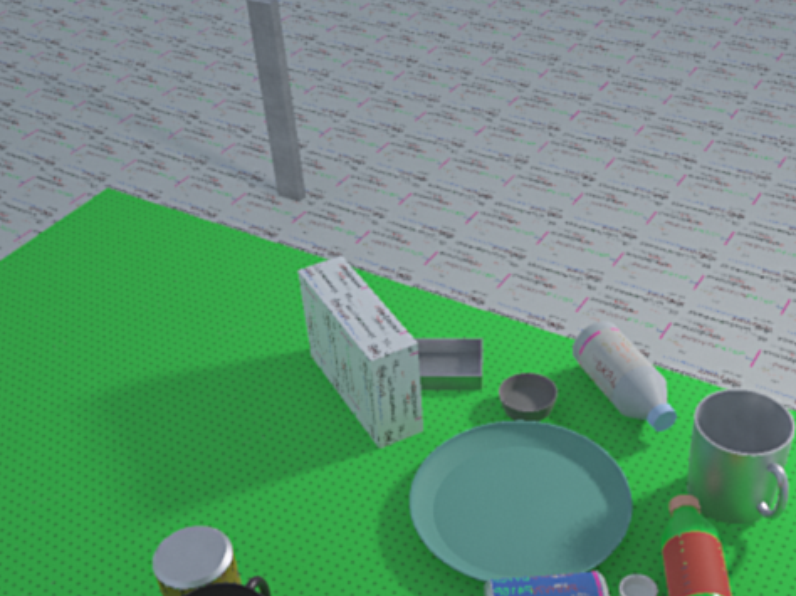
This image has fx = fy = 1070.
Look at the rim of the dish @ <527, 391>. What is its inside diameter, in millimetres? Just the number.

66

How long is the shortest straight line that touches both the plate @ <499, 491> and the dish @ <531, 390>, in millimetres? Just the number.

14

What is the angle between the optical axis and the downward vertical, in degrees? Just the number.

53

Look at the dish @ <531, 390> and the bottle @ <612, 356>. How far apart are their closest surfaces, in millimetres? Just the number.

45

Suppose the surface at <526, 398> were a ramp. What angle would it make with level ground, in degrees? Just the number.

0

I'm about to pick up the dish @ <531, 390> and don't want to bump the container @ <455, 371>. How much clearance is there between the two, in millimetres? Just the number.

28

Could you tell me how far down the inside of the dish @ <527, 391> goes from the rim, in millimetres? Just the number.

19

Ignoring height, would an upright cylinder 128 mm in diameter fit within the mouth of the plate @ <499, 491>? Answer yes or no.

yes

